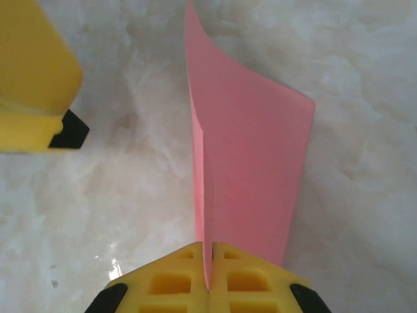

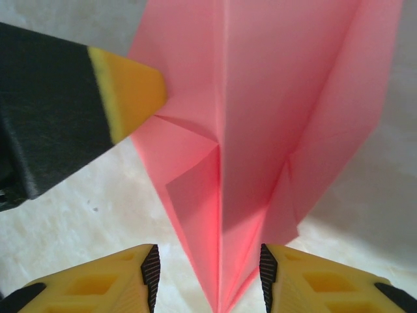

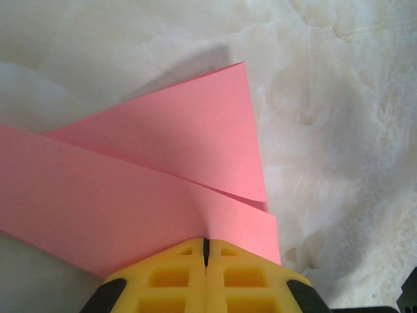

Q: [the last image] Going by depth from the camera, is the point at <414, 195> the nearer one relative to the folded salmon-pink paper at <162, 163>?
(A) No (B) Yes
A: A
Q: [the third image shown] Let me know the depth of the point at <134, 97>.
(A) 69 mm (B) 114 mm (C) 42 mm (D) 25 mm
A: A
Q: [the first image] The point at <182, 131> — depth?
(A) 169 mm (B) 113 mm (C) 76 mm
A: A
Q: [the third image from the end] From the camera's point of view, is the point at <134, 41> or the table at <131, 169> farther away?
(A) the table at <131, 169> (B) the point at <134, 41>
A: B
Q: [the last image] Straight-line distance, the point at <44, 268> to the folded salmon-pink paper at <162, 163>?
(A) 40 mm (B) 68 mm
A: A
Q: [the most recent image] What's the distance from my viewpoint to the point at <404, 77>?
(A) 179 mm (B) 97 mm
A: A
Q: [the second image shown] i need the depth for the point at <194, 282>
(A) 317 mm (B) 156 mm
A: B
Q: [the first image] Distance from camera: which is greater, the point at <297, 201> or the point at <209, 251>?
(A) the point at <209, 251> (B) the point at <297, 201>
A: B
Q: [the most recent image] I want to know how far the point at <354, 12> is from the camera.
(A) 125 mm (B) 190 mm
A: A
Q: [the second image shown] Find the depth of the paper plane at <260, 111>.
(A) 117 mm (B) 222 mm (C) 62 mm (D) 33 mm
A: A
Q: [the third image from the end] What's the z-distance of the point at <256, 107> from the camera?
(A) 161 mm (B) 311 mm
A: A
